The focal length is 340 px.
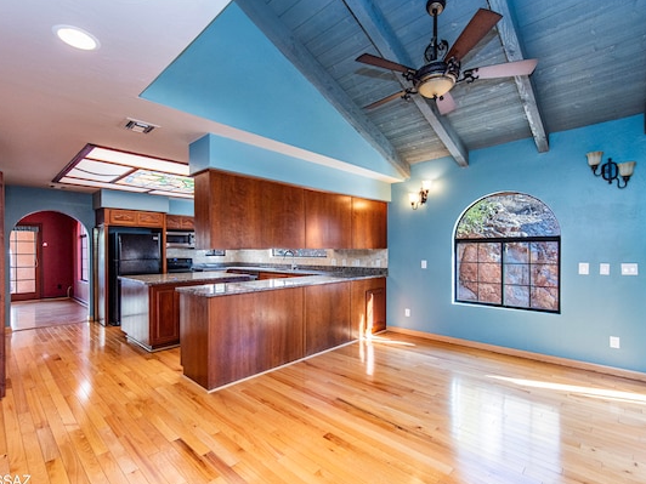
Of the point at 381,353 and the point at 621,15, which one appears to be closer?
the point at 621,15

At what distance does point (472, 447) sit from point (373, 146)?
342 cm

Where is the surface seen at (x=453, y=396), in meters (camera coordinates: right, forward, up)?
(1.13, 2.97, -1.35)

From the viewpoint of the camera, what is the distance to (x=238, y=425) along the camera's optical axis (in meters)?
2.45

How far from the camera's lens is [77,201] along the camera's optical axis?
6.03 m

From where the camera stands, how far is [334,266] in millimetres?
5914

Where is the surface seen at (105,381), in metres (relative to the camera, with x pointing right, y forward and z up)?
(-2.12, 3.19, -1.35)

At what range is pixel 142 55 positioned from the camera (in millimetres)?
1904

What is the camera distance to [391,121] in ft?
13.8

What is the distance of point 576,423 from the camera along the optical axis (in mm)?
2533

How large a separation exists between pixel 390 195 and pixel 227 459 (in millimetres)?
4174

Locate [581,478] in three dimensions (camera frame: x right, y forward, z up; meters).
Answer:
(1.45, 1.93, -1.34)

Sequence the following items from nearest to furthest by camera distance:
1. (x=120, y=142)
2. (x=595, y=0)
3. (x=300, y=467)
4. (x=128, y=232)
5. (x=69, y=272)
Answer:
(x=300, y=467) < (x=595, y=0) < (x=120, y=142) < (x=128, y=232) < (x=69, y=272)

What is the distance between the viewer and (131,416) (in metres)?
2.53

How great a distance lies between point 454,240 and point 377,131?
179 cm

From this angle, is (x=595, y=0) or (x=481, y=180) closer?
(x=595, y=0)

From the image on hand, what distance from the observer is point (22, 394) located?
9.44ft

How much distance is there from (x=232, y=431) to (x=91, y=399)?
1.39m

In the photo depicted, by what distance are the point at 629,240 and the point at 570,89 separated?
5.26 feet

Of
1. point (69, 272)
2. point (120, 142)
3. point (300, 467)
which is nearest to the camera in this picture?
point (300, 467)

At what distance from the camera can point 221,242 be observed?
3297 millimetres

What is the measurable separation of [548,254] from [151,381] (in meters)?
5.38

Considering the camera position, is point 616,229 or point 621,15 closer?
point 621,15
